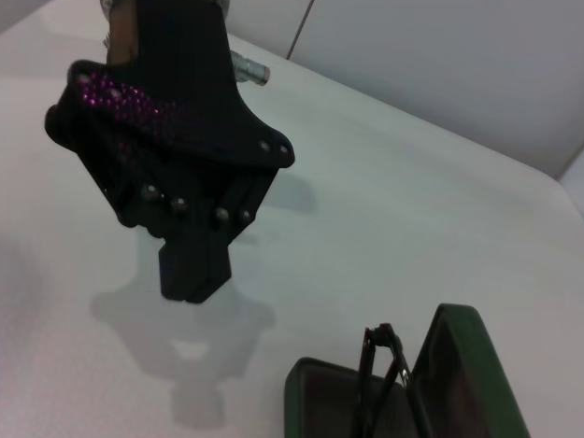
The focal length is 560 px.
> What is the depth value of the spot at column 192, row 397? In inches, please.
Approximately 11.7 inches.
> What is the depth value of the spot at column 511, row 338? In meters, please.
It's 0.464 meters away.
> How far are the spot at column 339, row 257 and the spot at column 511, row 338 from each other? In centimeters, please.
It's about 15.7 centimeters.
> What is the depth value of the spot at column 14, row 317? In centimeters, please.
Its depth is about 29.0 centimeters.
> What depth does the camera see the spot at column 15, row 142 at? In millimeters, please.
389 millimeters or so.
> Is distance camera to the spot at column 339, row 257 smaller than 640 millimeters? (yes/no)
Yes.
